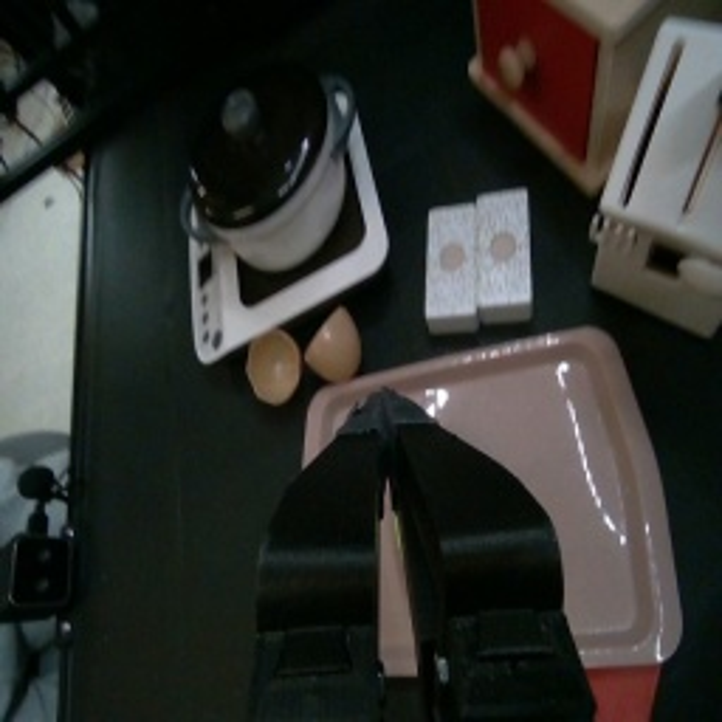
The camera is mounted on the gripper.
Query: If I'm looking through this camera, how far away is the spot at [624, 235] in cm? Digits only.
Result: 25.7
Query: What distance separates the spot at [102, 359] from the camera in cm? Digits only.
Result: 46.4
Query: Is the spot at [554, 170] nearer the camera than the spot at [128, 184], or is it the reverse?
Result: spot at [554, 170]
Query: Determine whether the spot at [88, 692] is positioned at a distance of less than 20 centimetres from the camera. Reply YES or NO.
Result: NO
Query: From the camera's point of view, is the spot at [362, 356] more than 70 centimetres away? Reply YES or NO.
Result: NO
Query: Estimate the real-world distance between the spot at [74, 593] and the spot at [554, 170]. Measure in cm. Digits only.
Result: 47.7
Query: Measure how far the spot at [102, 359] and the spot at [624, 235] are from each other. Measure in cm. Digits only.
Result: 47.7
